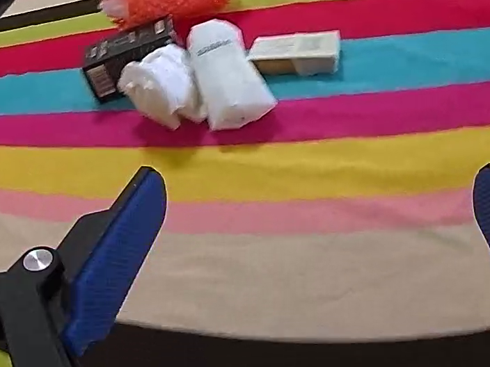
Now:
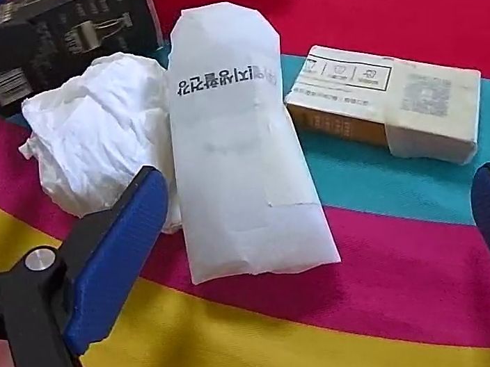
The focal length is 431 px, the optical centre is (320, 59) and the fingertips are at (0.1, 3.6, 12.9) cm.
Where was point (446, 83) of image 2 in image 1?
[319, 37]
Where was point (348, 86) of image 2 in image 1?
[274, 48]
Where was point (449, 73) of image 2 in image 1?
[322, 34]
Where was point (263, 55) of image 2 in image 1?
[235, 36]
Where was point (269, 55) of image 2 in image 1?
[237, 37]
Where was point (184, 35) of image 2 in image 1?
[197, 34]
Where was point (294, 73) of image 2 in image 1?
[249, 48]
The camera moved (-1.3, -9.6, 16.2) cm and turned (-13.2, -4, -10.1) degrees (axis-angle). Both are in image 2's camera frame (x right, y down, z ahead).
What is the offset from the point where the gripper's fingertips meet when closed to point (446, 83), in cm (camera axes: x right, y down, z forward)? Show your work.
Same point in image 1: (319, 37)
Lens distortion: small
With the camera's turn undone = (319, 37) rotated by (13.2, 4, 10.1) degrees = (363, -62)
Parallax in y = -62 − 83 = -145 px
Pixels from centre = -62 − 59 = -121 px
Depth = (focal length × move down − pixels from centre × move ahead) / parallax = (431 × (-9.6) − (-121) × 16.2) / (-145) = (-4137.6 − (-1960.2)) / (-145) = -2177.4 / (-145) = 15.0 cm
Right of the camera = (x − centre x) × depth / focal length = (446 − 320) × 15.0 / 431 = 4.4 cm
Down from the camera = (y − centre y) × depth / focal length = (83 − 59) × 15.0 / 431 = 0.8 cm
From the fingertips = (right, down, depth) − fingertips = (4.4, 0.8, 15.0) − (0.1, 3.6, 12.9) = (4.3, -2.8, 2.1) cm
Between the fingers? no
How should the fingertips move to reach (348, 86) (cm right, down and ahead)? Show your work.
Same point in image 1: (274, 48)
Lens distortion: small
With the camera's turn undone = (274, 48) rotated by (13.2, 4, 10.1) degrees = (315, -59)
Parallax in y = -59 − 86 = -145 px
Pixels from centre = -59 − 59 = -118 px
Depth = (focal length × move down − pixels from centre × move ahead) / parallax = (431 × (-9.6) − (-118) × 16.2) / (-145) = (-4137.6 − (-1911.6)) / (-145) = -2226 / (-145) = 15.4 cm
Right of the camera = (x − centre x) × depth / focal length = (348 − 320) × 15.4 / 431 = 1.0 cm
Down from the camera = (y − centre y) × depth / focal length = (86 − 59) × 15.4 / 431 = 1.0 cm
From the fingertips = (right, down, depth) − fingertips = (1.0, 1.0, 15.4) − (0.1, 3.6, 12.9) = (0.9, -2.6, 2.5) cm
Between the fingers? no
